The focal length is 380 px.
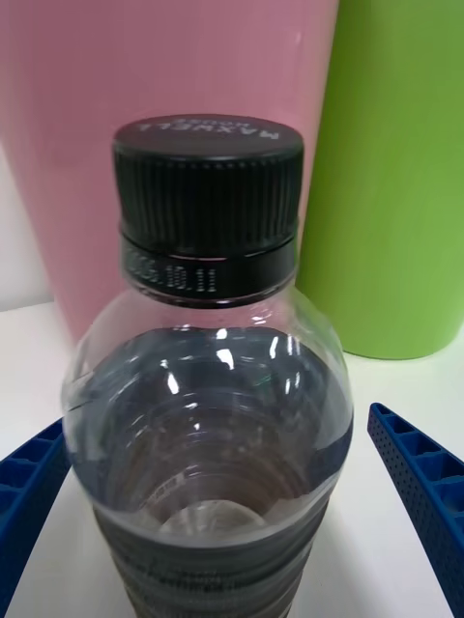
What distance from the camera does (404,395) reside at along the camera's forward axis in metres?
0.247

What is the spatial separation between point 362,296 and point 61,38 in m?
0.204

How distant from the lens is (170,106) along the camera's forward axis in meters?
0.122

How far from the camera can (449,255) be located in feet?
0.722

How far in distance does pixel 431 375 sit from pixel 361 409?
6.5 cm

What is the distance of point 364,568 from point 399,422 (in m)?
0.078

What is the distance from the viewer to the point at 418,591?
157 millimetres

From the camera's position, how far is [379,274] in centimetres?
23.4

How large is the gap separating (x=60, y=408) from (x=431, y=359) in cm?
25.6

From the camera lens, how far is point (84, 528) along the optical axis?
0.179 metres

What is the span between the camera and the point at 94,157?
0.435 ft

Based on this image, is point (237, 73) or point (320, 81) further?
point (320, 81)

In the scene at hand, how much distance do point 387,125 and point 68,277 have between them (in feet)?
0.569

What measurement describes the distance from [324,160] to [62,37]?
0.149m

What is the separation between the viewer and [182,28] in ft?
0.359

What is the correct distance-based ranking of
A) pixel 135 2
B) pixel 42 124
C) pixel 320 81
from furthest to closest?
pixel 320 81 → pixel 42 124 → pixel 135 2

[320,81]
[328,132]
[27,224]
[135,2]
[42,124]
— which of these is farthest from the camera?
[27,224]

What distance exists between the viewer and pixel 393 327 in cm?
25.3

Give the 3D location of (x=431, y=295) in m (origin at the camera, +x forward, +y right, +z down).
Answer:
(0.237, 0.126, -0.010)

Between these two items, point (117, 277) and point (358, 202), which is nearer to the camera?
point (117, 277)

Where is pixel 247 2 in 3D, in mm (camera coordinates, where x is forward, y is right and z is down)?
(111, 5, -91)

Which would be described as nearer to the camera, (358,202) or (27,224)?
(358,202)

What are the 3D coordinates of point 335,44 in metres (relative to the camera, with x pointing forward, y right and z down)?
(0.184, 0.052, -0.131)
